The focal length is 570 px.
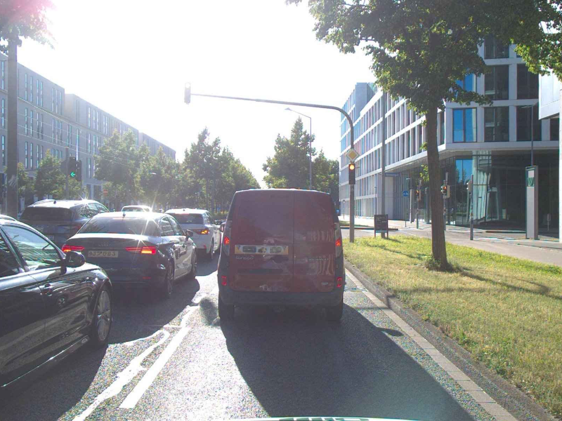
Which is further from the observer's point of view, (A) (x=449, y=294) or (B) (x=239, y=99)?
(B) (x=239, y=99)

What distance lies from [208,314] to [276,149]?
61712mm

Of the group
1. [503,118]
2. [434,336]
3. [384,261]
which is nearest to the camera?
[434,336]

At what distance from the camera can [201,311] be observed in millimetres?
8449

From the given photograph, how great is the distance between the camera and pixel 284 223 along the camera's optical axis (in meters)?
7.46

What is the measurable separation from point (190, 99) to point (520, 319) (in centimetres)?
1819

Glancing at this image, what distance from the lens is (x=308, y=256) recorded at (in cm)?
747

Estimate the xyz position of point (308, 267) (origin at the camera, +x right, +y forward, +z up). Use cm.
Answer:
(35, 741, -72)

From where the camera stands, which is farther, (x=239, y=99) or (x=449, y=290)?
(x=239, y=99)

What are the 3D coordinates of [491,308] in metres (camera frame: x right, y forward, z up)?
(3.06, 8.16, -1.35)

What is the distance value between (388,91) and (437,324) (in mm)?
8328

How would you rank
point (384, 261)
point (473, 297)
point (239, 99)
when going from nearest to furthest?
point (473, 297)
point (384, 261)
point (239, 99)

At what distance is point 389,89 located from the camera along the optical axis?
14184mm

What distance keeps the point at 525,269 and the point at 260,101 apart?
1282 cm

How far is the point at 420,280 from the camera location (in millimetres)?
10971

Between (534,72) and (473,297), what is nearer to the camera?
(473,297)

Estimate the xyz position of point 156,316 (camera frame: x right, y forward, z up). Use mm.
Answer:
(-1771, 8128, -1437)

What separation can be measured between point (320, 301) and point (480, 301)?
2.83m

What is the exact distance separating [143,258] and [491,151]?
46515 millimetres

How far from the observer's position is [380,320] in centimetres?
806

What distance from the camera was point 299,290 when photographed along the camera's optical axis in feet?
24.5

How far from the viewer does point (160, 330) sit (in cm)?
715

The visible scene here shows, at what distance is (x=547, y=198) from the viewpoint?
170 feet
